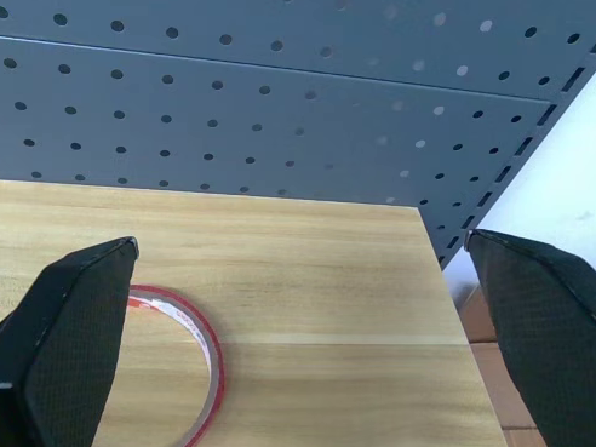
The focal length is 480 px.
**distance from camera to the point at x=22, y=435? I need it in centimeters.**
6.0 centimeters

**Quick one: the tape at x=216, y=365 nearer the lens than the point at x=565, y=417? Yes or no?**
no

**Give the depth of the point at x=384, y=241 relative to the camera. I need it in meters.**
0.276 meters

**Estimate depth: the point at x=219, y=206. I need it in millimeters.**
268 millimeters

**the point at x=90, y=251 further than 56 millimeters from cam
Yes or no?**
yes

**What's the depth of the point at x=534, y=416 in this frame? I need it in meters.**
0.082 meters

